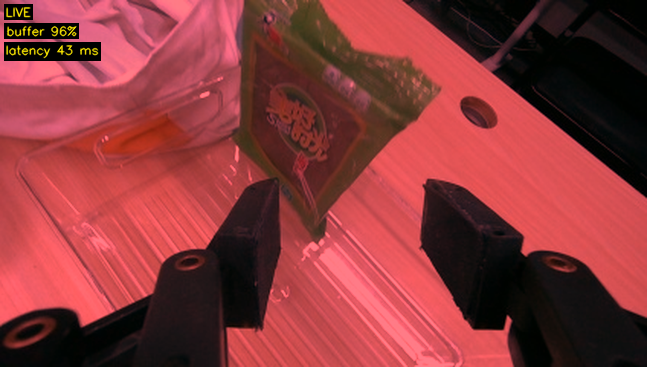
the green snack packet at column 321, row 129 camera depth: 19.2 cm
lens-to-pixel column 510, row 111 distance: 40.4 cm
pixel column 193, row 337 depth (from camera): 4.9 cm
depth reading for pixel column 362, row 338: 23.4 cm
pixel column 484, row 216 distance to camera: 7.7 cm
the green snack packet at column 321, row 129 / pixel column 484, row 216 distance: 12.7 cm
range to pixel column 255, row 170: 28.0 cm
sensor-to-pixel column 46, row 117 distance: 18.9 cm
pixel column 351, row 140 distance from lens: 17.7 cm
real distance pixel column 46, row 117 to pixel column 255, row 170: 13.9 cm
